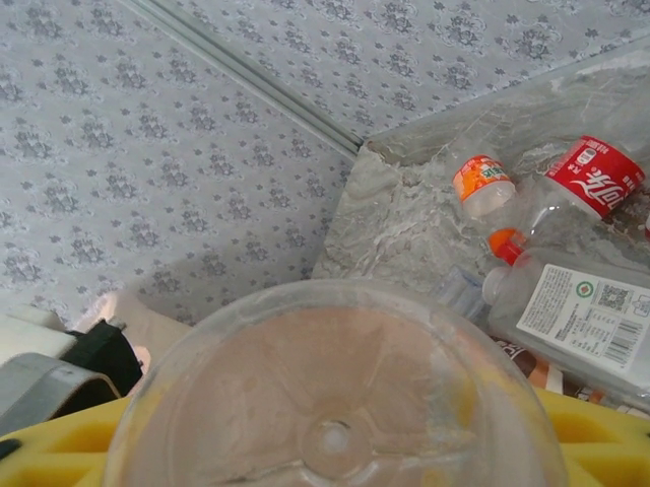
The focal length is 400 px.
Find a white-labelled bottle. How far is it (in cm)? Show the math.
Position in the image: (574, 309)
Edges: (557, 366), (603, 264)
Apparent span = sqrt((603 - 557)^2 + (366 - 264)^2) = 112 px
Physical span: about 8.4 cm
Depth = focal length * physical span / apparent span = 400 * 8.4 / 112 = 30.0 cm
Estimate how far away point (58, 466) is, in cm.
5.8
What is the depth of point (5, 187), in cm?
56.9
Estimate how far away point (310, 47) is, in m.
0.637
